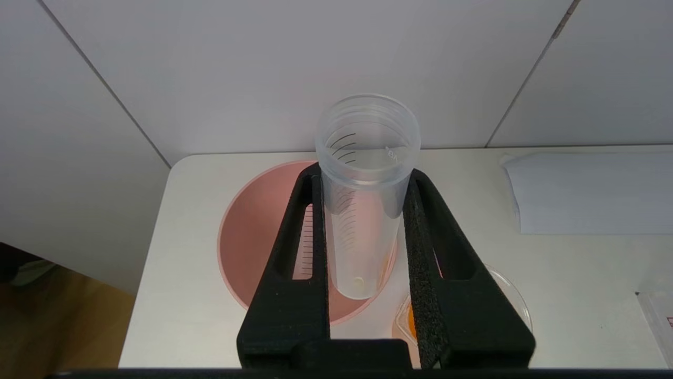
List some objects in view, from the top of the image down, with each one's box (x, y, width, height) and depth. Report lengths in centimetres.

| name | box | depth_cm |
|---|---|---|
| white paper sheet | [503, 153, 170, 81] | 37.9 |
| pink plate | [218, 161, 178, 164] | 32.2 |

